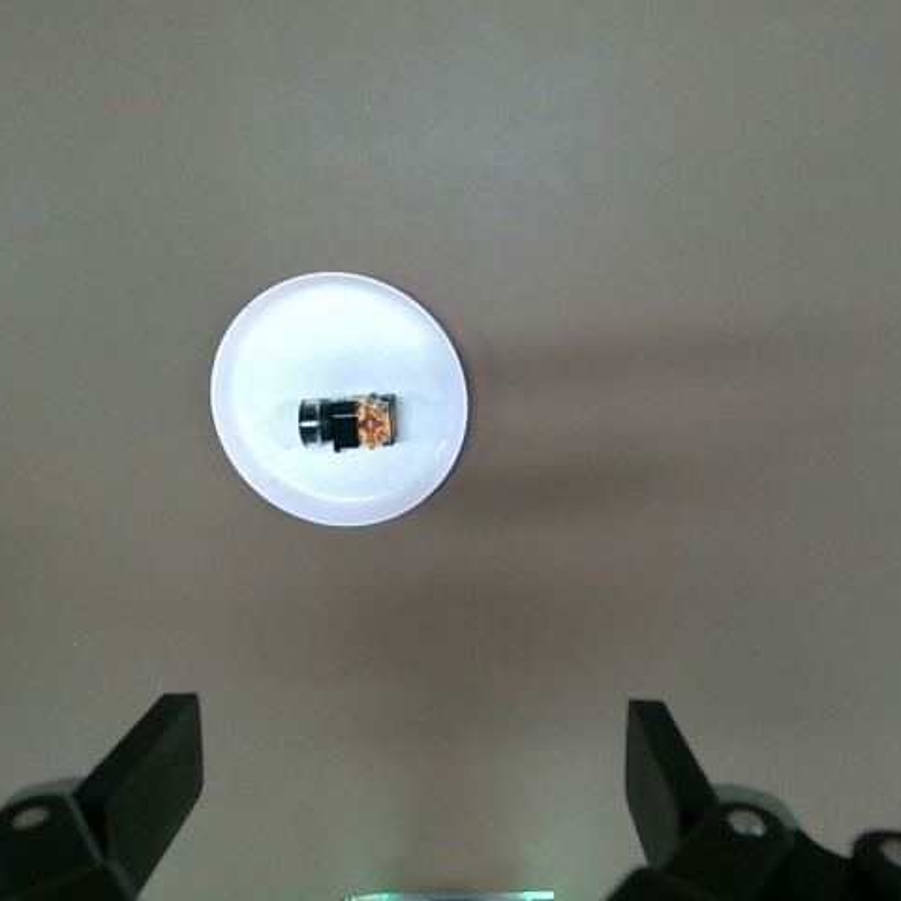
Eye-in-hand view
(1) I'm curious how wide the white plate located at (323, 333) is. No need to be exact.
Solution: roughly 18 cm
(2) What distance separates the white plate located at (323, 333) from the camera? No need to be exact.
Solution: roughly 51 cm
